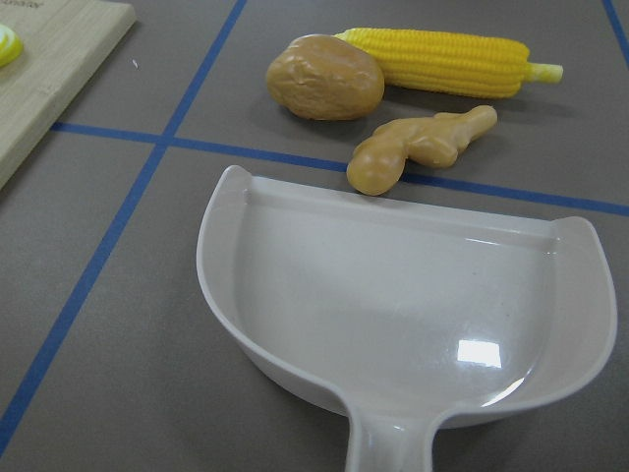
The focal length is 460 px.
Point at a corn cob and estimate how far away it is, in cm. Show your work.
Position in the image: (435, 61)
Edge pixels: (445, 91), (451, 33)
Apparent size = sqrt((451 - 445)^2 + (91 - 33)^2) = 58 px
Physical size: about 4.6 cm
Depth = focal length * physical size / apparent size = 460 * 4.6 / 58 = 36.5 cm
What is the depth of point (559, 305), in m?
0.275
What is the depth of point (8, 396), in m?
0.243
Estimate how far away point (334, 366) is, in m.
0.256
